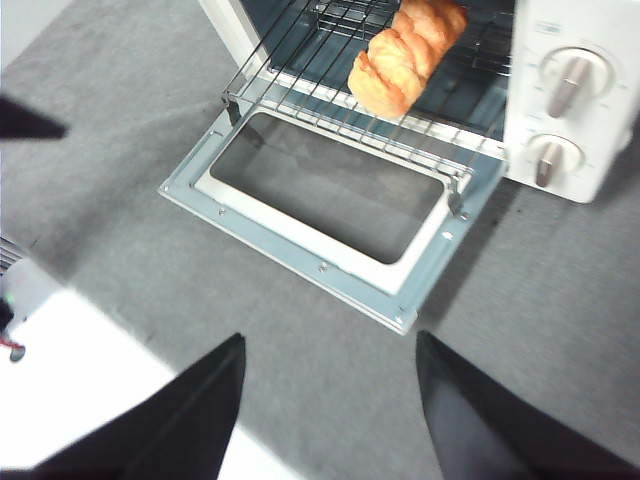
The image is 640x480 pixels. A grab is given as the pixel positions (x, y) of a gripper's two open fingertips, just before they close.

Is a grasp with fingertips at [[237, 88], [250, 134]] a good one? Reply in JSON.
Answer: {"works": false, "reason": "blocked"}

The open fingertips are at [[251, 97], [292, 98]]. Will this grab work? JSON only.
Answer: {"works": false, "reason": "slips"}

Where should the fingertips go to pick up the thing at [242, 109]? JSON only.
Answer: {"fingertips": [[210, 118], [274, 104]]}

